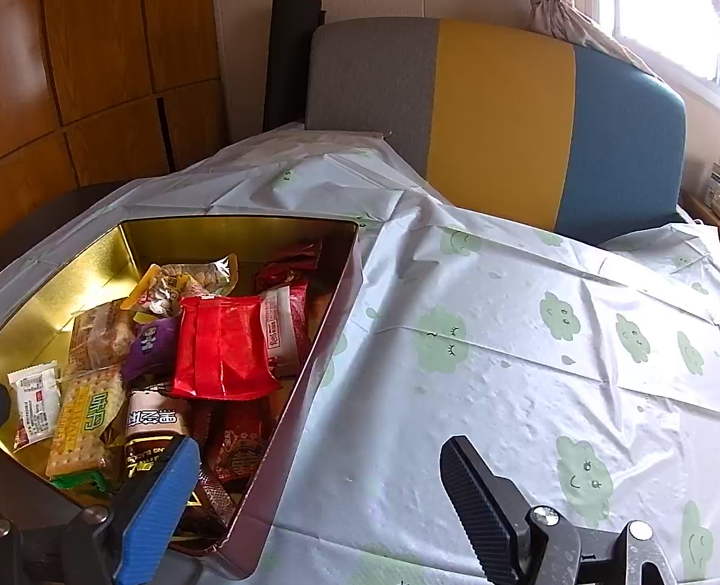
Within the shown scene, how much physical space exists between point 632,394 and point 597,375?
41mm

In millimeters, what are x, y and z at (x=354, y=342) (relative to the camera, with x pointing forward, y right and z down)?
(274, -4, 37)

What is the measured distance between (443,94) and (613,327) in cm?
78.9

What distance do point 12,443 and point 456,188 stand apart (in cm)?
102.6

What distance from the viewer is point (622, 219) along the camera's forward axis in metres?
0.804

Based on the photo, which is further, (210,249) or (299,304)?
(210,249)

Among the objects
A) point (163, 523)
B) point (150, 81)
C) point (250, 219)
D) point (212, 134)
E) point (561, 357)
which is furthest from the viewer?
point (212, 134)

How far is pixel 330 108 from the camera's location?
982mm

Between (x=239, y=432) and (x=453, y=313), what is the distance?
0.196 metres

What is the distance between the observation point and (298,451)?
0.195m

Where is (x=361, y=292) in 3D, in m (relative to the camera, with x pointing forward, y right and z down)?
(0.320, 0.001, 0.000)

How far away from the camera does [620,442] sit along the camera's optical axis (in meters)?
0.202

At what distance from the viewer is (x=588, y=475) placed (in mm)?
182

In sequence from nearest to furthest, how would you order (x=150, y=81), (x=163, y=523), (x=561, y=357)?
(x=163, y=523) → (x=561, y=357) → (x=150, y=81)

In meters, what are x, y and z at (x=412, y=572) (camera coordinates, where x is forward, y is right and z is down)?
(0.139, 0.029, 0.133)

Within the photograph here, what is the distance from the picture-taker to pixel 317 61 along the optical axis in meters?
0.942

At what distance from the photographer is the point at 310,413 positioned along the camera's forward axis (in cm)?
21.9

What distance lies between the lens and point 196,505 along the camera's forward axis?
133 millimetres

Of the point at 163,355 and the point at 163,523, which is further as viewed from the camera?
the point at 163,355

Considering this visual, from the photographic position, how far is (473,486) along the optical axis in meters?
0.084

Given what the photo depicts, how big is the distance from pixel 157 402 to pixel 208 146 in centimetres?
140.5

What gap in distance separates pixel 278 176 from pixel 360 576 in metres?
0.507

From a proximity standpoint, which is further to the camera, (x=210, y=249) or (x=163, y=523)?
(x=210, y=249)
